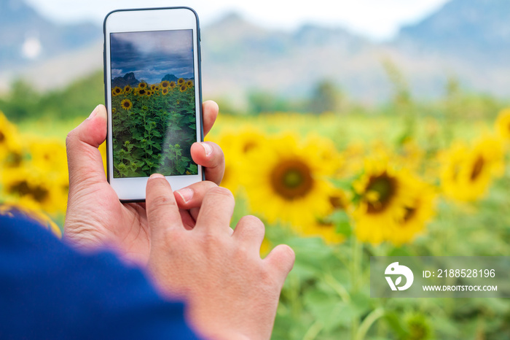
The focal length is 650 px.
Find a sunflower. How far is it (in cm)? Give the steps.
Position in the image: (288, 182)
Edges: (256, 150), (322, 216)
Size in pixels = √((322 − 256)² + (216 − 150)²) = 93 px
Actual size ≈ 18.0 cm
Depth = focal length × actual size / size in pixels = 650 × 18.0 / 93 = 125.8 cm
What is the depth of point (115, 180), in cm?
79.7
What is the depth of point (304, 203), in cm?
125.9
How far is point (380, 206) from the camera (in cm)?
110.7
